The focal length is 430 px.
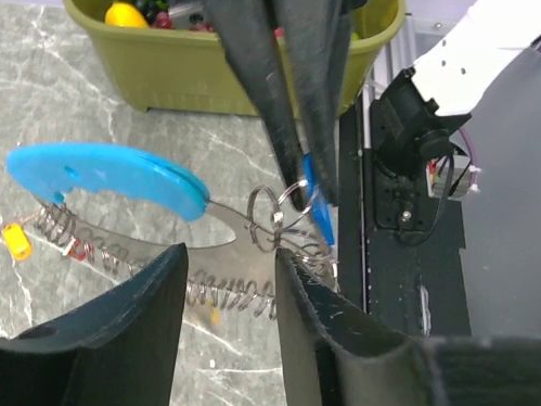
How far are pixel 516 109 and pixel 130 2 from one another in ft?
1.936

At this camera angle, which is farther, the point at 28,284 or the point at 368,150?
the point at 368,150

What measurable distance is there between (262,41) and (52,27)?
67.3cm

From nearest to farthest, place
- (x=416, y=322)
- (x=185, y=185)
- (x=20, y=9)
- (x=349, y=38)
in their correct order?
1. (x=185, y=185)
2. (x=349, y=38)
3. (x=416, y=322)
4. (x=20, y=9)

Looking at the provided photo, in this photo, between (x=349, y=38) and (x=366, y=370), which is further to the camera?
(x=349, y=38)

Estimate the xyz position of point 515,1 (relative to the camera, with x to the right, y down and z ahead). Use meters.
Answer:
(0.197, -0.162, 0.352)

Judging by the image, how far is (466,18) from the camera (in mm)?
394

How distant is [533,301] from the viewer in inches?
20.24

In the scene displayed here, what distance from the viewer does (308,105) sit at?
0.407 feet

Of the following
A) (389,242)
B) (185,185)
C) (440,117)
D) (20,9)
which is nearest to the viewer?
(185,185)

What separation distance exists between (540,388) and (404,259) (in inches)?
20.20

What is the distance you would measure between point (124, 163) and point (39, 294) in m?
0.409

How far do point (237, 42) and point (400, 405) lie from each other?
0.344 feet

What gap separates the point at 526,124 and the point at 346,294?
14.99 inches

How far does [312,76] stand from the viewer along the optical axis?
0.120 m

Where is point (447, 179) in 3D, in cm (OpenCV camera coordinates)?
(22.8, -3.0, 56.1)

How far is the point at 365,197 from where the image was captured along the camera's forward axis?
558 millimetres

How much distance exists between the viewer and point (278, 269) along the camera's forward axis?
0.137m

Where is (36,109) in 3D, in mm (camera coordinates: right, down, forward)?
(-331, -133, 580)

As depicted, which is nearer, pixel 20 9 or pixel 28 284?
pixel 28 284

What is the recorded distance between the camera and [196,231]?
0.519m

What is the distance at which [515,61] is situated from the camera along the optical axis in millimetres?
688

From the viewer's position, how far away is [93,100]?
59.3 centimetres
